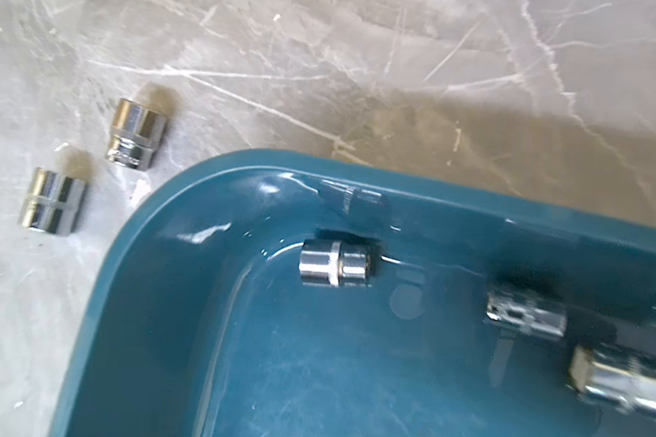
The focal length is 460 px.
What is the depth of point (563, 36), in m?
0.184
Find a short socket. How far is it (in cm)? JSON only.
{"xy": [139, 125], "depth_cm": 19.3}
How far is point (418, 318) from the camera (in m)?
0.173
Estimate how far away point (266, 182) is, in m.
0.134
